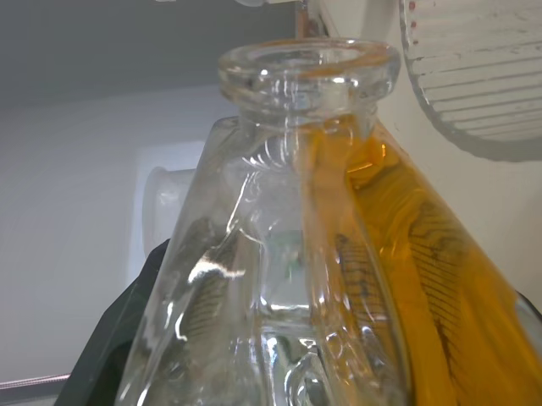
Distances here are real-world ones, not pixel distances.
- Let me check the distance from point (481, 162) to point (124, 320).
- 20.6 centimeters
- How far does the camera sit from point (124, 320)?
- 6.5 centimeters
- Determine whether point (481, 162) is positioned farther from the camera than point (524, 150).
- Yes
